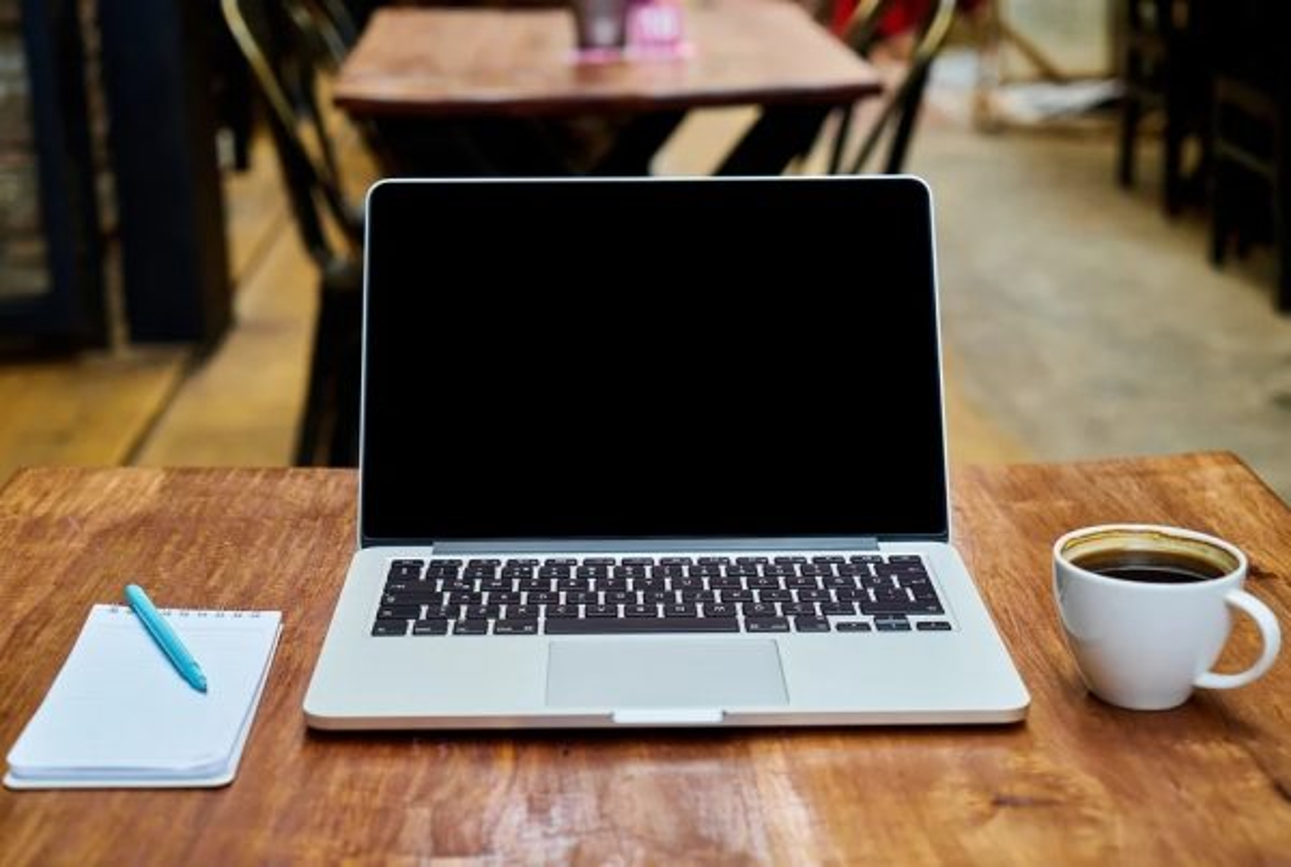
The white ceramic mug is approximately 0.11 meters in width.
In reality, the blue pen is 0.01 meters wide.
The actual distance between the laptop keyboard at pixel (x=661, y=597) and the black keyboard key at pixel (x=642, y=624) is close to 0.03 meters.
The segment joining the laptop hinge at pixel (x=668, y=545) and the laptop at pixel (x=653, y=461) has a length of 0.05 meters.
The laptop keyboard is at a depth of 1.44 meters.
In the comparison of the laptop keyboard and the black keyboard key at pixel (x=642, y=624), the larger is the laptop keyboard.
